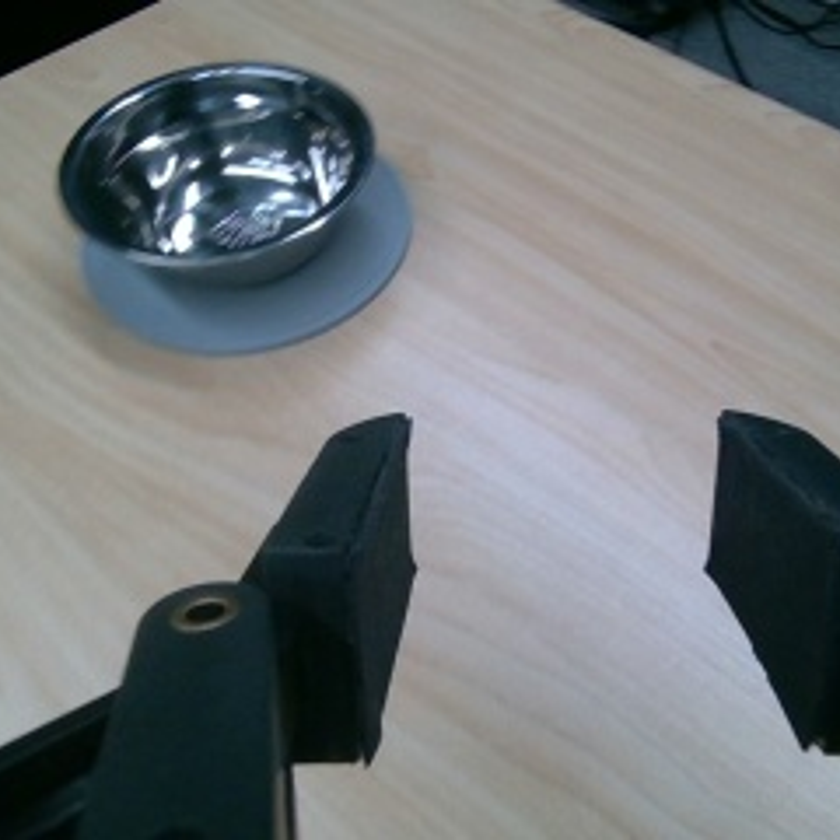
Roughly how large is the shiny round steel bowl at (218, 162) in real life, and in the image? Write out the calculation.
True size ≈ 13.3 cm
Opposite edges: (61, 173), (365, 173)
Size in the image = 365 − 61 = 304 px
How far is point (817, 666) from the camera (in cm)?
7.4
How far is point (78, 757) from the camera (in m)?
0.061
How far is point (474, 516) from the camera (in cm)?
29.8
